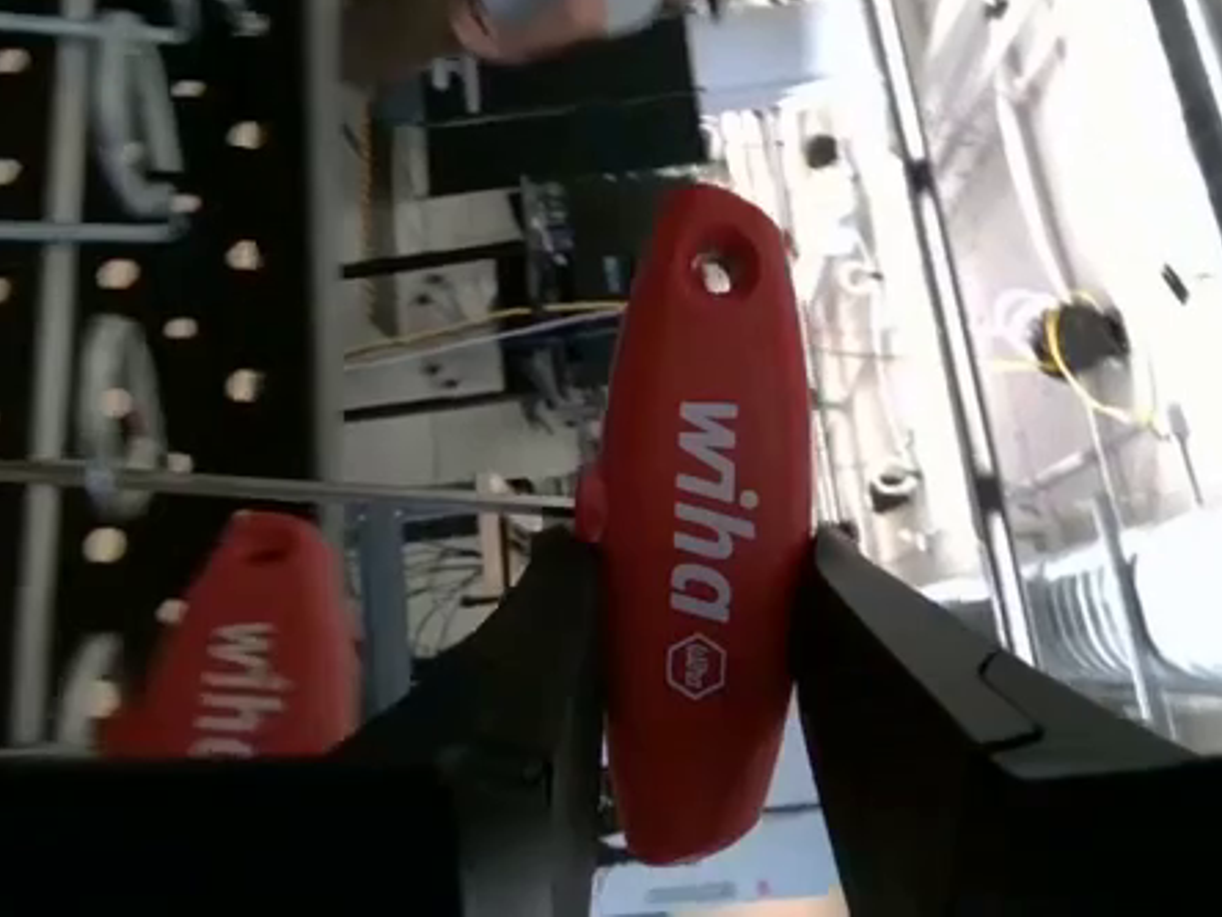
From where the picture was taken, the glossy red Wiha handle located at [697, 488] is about 9.4 cm away.
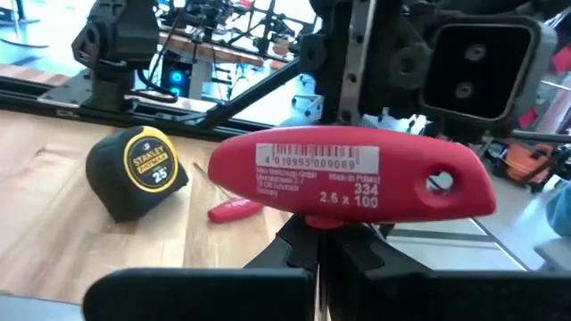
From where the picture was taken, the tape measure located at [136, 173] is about 26.7 cm away.
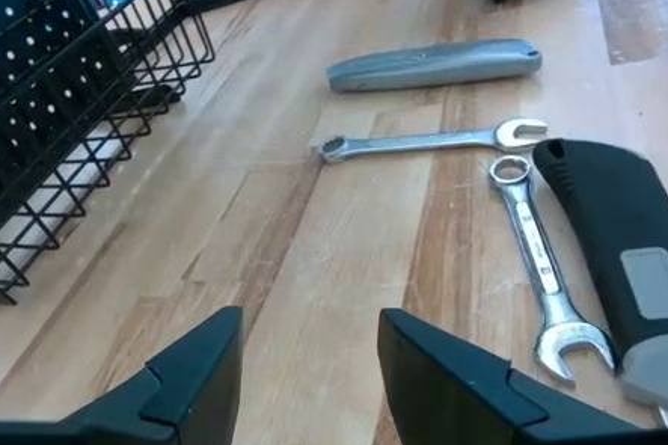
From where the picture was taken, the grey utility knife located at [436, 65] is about 31.8 cm away.
